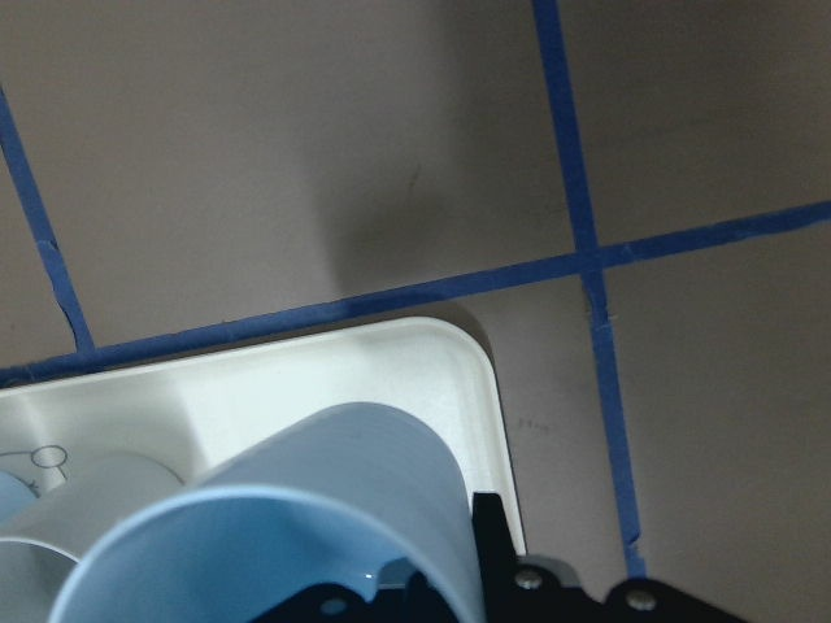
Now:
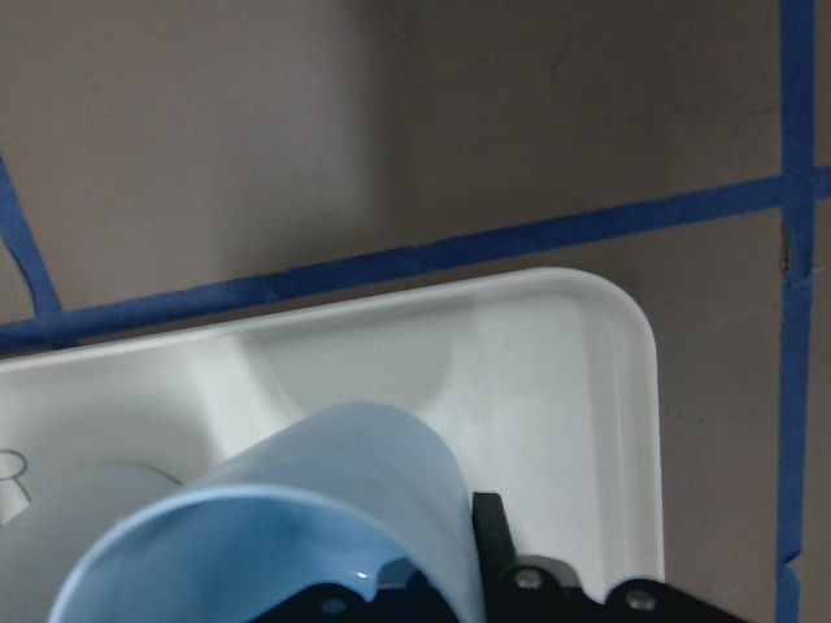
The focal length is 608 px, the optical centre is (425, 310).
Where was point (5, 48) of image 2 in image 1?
[63, 181]
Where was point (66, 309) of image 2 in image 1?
[97, 346]
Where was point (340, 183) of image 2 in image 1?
[275, 261]
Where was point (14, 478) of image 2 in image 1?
[58, 466]
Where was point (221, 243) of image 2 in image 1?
[198, 301]
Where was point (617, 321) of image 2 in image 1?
[472, 354]
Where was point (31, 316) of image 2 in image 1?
[74, 351]
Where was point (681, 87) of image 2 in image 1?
[496, 197]
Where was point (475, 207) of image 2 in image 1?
[367, 276]
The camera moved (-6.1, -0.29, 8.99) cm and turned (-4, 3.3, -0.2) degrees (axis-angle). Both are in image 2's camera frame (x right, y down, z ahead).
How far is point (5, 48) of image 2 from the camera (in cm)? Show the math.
Match in image 1: (63, 181)
Lens distortion: small
With the camera's turn undone = (63, 181) rotated by (4, -3.3, 0.2) degrees = (7, 129)
Parallax in y = 129 - 48 = 81 px
Pixels from centre = 129 - 310 = -181 px
Depth = (focal length * move down - pixels from centre * move ahead) / parallax = (608 * (-0.29) - (-181) * 8.99) / 81 = (-176.32 - (-1627.19)) / 81 = 1450.87 / 81 = 17.9 cm
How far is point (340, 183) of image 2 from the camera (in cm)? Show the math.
Match in image 1: (275, 261)
Lens distortion: small
With the camera's turn undone = (275, 261) rotated by (4, -3.3, 0.2) degrees = (236, 216)
Parallax in x = 236 - 340 = -104 px
Pixels from centre = 236 - 425 = -189 px
Depth = (focal length * move right - pixels from centre * move ahead) / parallax = (608 * (-6.1) - (-189) * 8.99) / (-104) = (-3708.8 - (-1699.11)) / (-104) = -2009.69 / (-104) = 19.3 cm
